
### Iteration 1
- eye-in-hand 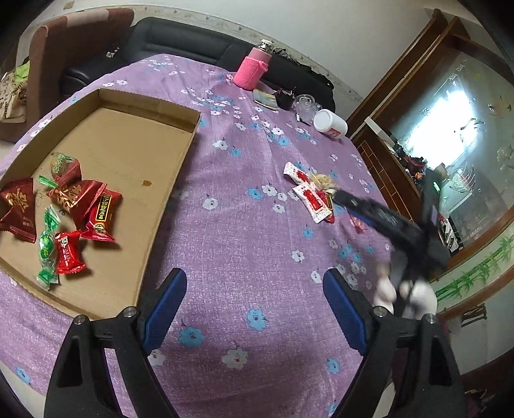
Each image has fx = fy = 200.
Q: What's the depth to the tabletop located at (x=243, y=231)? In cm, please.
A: 23.9 centimeters

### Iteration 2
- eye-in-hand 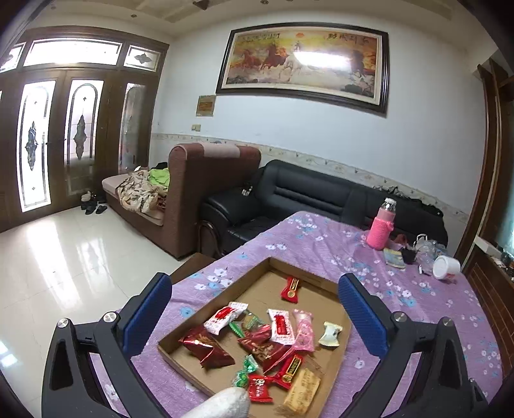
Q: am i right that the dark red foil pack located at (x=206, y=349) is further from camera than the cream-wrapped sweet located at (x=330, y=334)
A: nope
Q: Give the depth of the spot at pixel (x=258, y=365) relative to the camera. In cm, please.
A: 21.4 centimeters
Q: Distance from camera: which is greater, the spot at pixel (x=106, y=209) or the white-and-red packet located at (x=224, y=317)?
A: the spot at pixel (x=106, y=209)
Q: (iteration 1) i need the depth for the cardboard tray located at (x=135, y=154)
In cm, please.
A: 21.7 centimeters
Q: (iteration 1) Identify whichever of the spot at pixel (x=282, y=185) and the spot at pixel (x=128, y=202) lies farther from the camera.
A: the spot at pixel (x=282, y=185)
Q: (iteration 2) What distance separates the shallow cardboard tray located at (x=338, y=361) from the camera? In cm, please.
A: 20.3 centimeters
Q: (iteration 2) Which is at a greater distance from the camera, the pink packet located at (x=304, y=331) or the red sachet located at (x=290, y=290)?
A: the red sachet
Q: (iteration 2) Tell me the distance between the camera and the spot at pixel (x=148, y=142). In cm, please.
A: 280.9 centimeters
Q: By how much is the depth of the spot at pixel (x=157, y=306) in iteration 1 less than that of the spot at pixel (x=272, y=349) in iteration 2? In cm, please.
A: 15.0 centimeters
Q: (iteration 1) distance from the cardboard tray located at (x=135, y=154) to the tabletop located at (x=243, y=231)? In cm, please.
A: 17.8 centimeters
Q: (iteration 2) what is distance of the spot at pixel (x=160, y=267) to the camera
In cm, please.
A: 143.2 centimeters
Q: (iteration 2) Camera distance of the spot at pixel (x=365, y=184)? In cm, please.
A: 159.9 centimeters
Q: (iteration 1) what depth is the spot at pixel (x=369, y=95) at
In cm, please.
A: 131.1 centimeters
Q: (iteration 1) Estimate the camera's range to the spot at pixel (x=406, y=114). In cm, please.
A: 111.5 centimeters
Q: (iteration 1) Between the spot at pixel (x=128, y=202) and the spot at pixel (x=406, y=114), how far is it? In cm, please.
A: 186.8 centimeters
